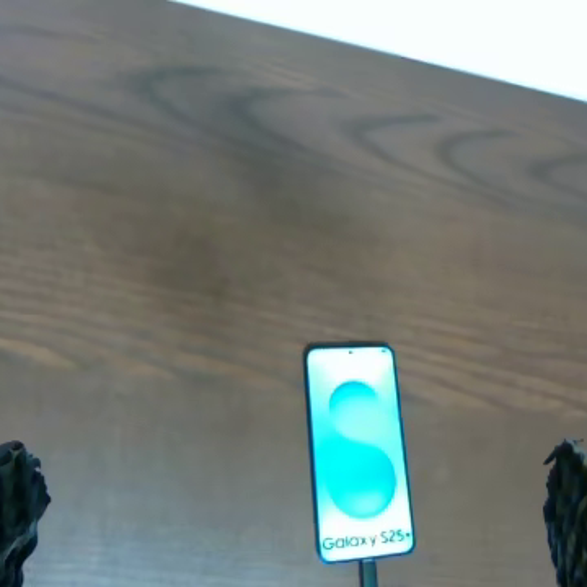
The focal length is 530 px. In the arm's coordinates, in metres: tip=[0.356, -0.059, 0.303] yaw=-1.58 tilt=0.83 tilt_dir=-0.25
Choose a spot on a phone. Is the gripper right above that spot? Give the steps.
Phone: at (356, 439)
Where the gripper would land: (190, 480)
Error right in the picture ≈ 0.126 m
Error up in the picture ≈ 0.031 m
Picture right, in the arm's axes = (cos(yaw), sin(yaw)) = (cos(-1.58), sin(-1.58)) = (-0.009, -1.000)
Picture up, in the arm's axes = (-sin(yaw), cos(yaw)) = (1.000, -0.009)
Move = error right × picture right + error up × picture up = 0.126 × (-0.009, -1.000) + 0.031 × (1.000, -0.009) = (0.030, -0.126) m
New position = tip + move = (0.356, -0.059) + (0.030, -0.126) = (0.386, -0.185) m
Distance to move = √(0.030² + (-0.126)²) = 0.130 m
Lined up (within 0.02 m)? 0.130 ≥ 0.02, so no
